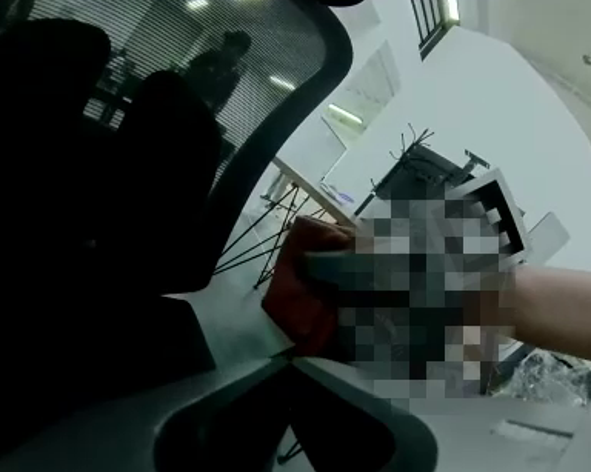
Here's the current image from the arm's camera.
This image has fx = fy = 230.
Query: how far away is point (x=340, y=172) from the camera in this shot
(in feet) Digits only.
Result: 8.5
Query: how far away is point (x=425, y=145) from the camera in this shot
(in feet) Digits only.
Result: 7.1
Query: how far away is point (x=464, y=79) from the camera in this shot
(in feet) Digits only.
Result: 6.6
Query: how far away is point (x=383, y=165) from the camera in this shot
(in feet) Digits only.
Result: 7.6
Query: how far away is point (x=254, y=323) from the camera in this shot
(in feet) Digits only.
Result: 3.9
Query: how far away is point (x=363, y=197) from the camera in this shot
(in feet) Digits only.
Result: 7.7
